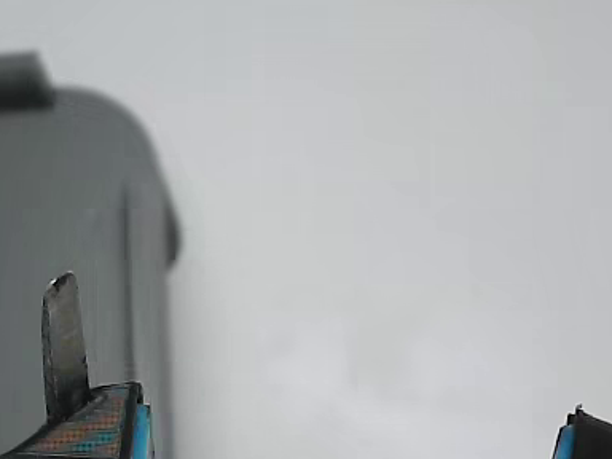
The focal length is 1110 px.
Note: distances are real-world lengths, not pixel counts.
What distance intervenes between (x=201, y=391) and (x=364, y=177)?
0.089 m

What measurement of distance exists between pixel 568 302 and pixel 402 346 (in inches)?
2.25

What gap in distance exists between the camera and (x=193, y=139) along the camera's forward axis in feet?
1.224

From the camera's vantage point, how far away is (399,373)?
13.39 inches

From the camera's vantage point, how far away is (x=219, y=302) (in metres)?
0.350

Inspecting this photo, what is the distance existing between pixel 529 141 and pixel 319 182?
0.075 m

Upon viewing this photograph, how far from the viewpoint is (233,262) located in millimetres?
355

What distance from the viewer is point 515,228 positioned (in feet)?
1.177

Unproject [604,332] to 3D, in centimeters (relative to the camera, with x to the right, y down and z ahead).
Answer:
(9.8, 3.4, 34.4)

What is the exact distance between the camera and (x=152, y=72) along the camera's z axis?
0.384 metres

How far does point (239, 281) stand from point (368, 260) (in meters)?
0.042

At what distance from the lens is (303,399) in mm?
337

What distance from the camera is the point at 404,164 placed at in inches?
14.50

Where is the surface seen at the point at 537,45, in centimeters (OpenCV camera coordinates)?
(8.5, -6.6, 38.7)

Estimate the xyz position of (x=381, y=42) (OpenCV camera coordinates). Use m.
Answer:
(0.027, -0.067, 0.388)

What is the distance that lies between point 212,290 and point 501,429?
102mm

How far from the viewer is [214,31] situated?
39.1cm
